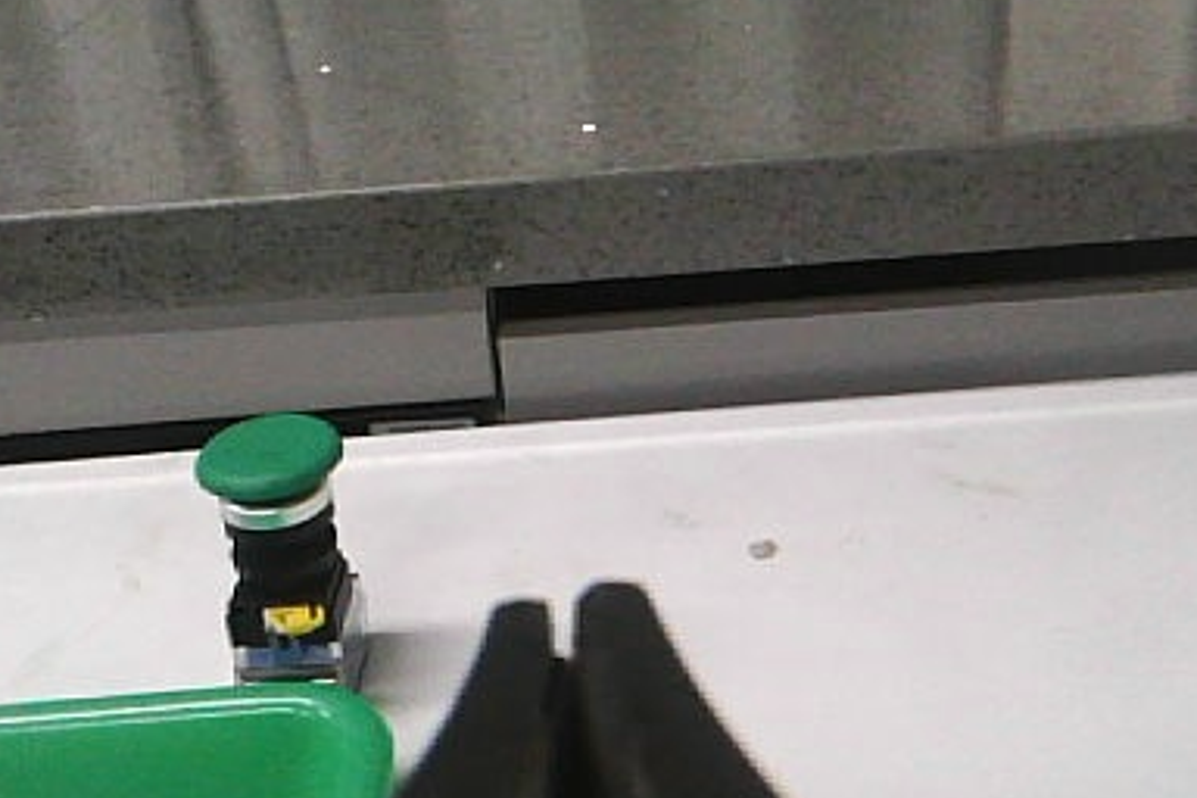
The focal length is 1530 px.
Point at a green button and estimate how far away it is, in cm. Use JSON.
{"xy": [269, 462], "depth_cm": 39.5}
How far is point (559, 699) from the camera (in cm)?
9.4
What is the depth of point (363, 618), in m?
0.441
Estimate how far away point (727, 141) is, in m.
0.535
